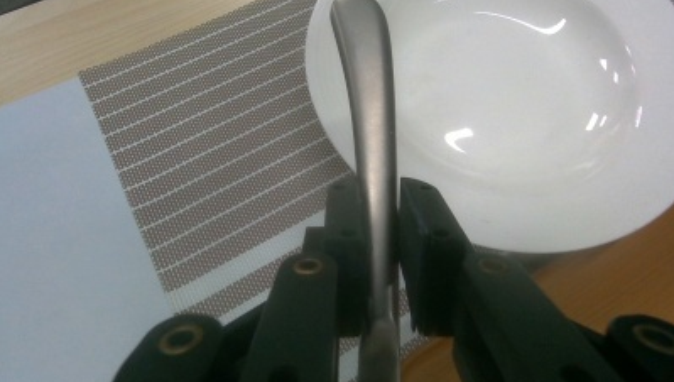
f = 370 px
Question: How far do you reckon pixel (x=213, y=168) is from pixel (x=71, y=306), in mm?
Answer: about 96 millimetres

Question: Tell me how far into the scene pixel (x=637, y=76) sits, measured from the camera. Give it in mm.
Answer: about 196 millimetres

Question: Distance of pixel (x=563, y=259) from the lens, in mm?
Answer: about 186 millimetres

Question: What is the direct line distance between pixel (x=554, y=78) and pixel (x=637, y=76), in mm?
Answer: about 40 millimetres

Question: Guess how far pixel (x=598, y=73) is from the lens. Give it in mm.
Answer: about 207 millimetres

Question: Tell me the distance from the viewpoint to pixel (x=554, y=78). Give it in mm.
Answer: about 215 millimetres

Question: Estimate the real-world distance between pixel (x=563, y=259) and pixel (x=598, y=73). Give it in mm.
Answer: about 112 millimetres

